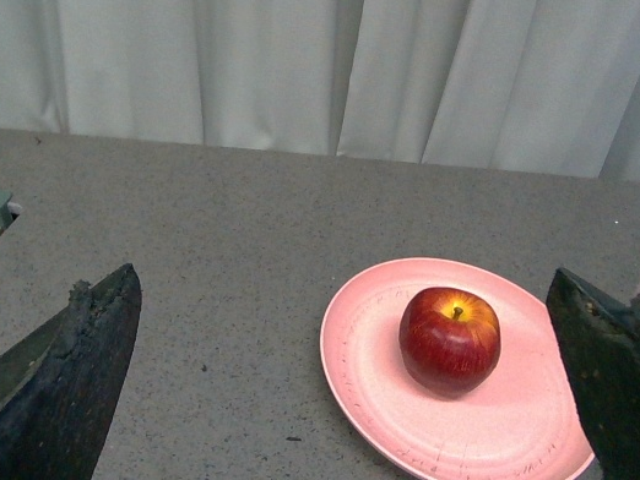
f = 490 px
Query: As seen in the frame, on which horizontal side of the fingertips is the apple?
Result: Right.
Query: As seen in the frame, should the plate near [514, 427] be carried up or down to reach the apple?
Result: Up.
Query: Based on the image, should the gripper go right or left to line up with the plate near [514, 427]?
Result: Right.
